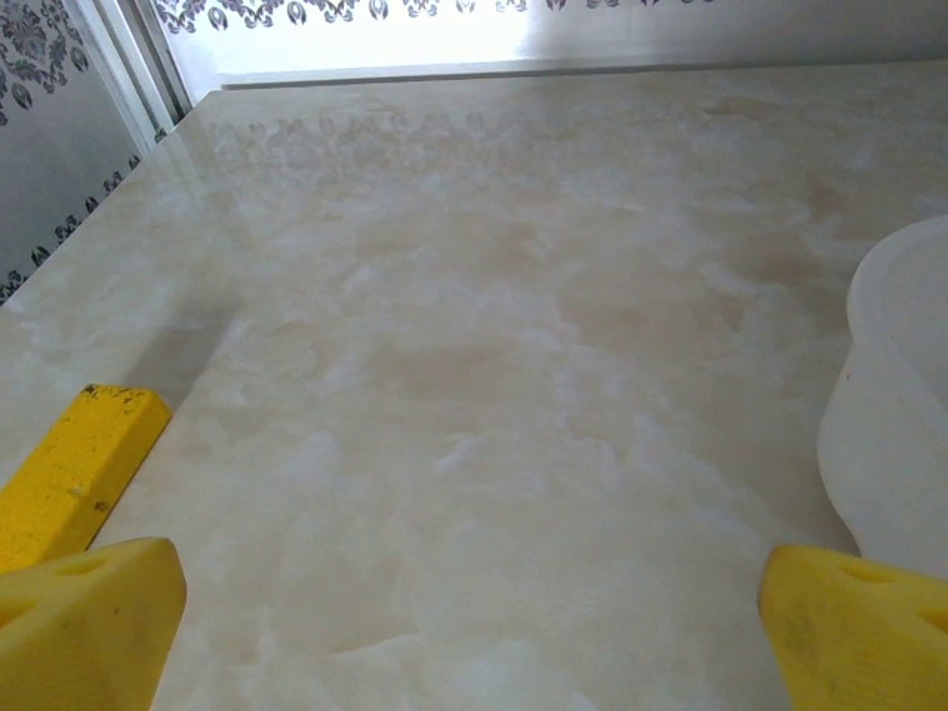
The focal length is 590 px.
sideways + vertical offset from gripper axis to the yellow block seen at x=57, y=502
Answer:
Left 13 cm and down 4 cm
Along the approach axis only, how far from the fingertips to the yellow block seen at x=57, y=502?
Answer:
Roughly 7 cm
